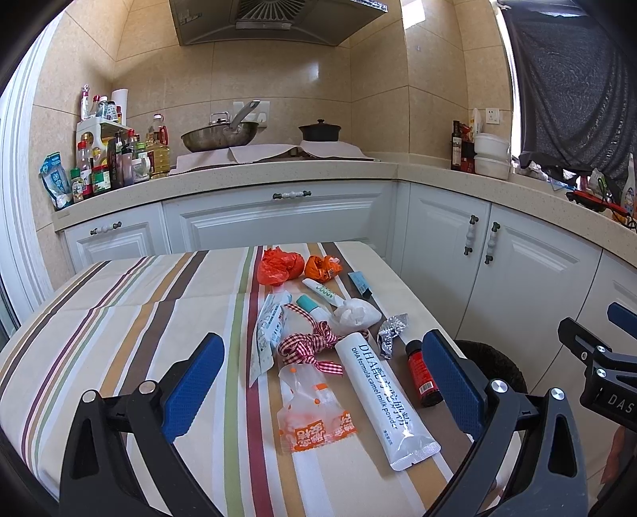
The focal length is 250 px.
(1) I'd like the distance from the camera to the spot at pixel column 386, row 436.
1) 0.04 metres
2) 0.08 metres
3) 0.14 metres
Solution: 3
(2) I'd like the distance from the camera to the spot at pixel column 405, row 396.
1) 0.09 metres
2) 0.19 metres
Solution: 2
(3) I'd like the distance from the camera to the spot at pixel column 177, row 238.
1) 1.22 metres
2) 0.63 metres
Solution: 2
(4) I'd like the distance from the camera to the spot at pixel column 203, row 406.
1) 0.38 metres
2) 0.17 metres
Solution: 2
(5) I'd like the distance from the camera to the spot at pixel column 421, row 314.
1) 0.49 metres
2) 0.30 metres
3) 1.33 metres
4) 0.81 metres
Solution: 2
